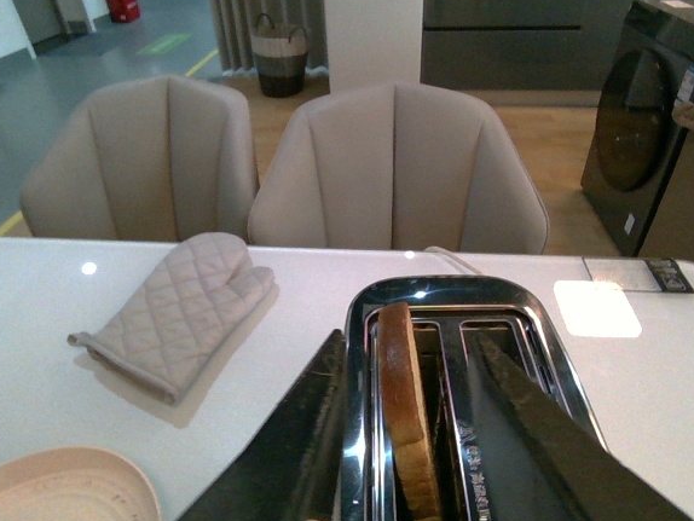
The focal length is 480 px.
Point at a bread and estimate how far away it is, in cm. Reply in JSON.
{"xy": [404, 411], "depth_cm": 25.3}
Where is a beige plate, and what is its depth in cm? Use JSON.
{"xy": [65, 486], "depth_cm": 43.9}
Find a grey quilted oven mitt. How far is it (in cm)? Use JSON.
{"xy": [204, 287], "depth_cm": 63.8}
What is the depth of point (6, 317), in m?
0.632
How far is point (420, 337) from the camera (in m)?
0.357
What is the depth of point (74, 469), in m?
0.446
